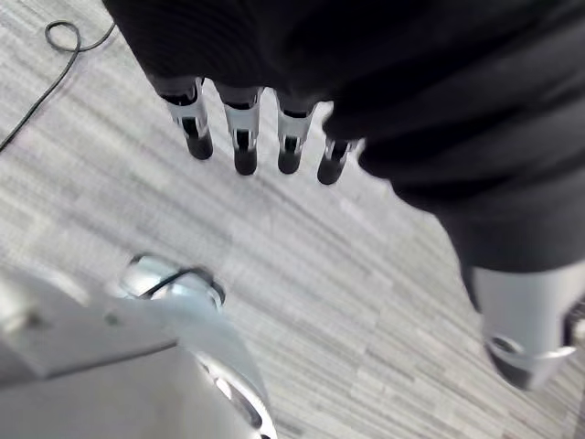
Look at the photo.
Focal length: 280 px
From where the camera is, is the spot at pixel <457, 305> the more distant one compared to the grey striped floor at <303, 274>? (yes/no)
Yes.

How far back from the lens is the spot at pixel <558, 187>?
5.5 centimeters.

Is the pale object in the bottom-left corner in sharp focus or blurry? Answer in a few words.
Slightly blurry

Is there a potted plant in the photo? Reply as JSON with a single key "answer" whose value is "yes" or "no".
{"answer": "no"}

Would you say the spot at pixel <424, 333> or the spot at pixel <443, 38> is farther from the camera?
The spot at pixel <424, 333>.

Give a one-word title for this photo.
Robotics

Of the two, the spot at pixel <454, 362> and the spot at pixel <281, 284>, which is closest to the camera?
The spot at pixel <281, 284>.

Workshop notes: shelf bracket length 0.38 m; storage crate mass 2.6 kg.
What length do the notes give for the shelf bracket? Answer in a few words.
0.38 m

